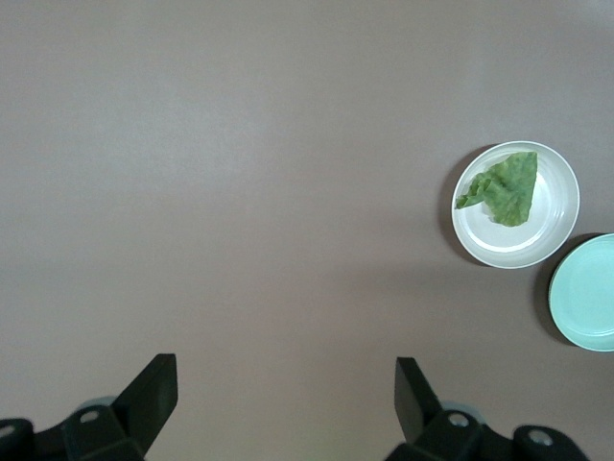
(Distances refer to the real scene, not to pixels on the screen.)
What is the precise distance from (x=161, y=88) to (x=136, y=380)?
54.7 cm

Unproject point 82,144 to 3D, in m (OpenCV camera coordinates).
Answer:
(-0.358, -0.142, 0.581)

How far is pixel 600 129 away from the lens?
22.71 inches

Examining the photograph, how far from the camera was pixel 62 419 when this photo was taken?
656 millimetres

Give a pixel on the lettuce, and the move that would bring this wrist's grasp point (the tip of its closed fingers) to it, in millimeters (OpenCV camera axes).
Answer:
(505, 187), offset (311, -134, 406)

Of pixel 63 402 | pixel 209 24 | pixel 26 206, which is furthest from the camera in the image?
pixel 63 402

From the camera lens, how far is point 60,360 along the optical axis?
63.8 centimetres

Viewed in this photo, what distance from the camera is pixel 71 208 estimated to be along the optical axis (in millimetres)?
597

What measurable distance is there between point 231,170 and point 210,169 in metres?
0.033

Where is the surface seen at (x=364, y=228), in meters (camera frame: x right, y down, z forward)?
(0.087, -0.011, 0.602)

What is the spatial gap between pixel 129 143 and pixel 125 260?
0.190m

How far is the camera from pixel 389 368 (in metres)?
0.640

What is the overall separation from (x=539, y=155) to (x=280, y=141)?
0.400 meters

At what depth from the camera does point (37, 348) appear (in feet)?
2.082

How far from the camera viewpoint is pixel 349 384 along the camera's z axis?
644 millimetres

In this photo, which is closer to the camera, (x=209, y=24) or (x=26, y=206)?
(x=209, y=24)

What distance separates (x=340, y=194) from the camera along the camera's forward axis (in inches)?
23.37

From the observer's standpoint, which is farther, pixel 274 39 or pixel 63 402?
pixel 63 402
